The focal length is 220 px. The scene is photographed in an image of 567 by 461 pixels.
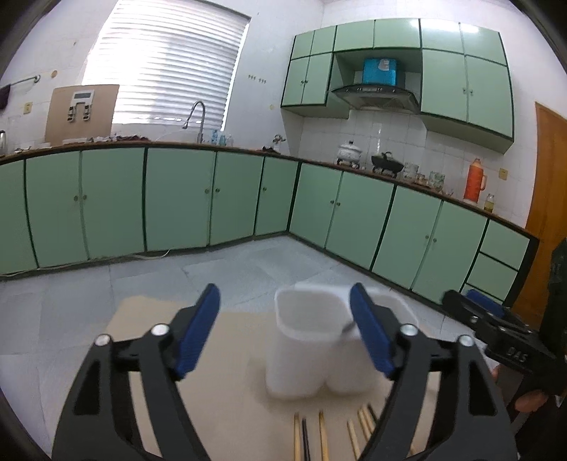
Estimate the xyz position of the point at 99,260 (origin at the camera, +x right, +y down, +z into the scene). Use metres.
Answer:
(-1.202, 0.179, 1.026)

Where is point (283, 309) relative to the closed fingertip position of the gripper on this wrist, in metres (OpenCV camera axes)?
(-0.001, 0.038, 0.067)

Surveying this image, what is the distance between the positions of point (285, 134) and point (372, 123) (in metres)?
1.038

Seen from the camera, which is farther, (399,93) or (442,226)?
(399,93)

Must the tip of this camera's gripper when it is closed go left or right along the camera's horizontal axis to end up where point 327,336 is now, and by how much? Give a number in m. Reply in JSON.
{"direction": "right", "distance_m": 0.035}

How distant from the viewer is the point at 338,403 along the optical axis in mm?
199

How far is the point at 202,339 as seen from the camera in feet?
0.266

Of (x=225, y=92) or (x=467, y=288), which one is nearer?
(x=467, y=288)

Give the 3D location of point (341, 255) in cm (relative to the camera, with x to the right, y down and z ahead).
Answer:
(48.3, 19.9, 181.1)

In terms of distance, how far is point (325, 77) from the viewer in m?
1.739

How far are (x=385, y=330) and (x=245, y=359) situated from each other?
23.8 cm

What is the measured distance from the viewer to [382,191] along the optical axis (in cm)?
147.5

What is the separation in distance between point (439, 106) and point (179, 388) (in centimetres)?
190.3

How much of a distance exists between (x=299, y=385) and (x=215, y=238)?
153.8cm

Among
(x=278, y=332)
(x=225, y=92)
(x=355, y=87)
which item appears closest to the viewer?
(x=278, y=332)

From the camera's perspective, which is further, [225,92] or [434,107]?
[225,92]

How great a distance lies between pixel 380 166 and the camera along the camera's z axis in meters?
1.631

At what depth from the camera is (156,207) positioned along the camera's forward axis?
1.220 meters

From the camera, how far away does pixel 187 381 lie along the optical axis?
0.194 meters

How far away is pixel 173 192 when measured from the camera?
1264 mm

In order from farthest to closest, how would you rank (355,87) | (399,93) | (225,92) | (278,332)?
(225,92)
(355,87)
(399,93)
(278,332)

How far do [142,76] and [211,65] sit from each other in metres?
0.666

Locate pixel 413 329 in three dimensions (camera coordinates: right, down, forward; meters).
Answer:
(0.052, 0.039, 0.070)

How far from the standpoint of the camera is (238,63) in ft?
5.480

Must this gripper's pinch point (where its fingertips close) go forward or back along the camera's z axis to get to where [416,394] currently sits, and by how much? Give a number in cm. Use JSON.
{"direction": "back", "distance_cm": 8.9}

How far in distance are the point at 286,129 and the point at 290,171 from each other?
82.5 centimetres

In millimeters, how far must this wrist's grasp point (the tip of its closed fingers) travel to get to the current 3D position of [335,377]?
167
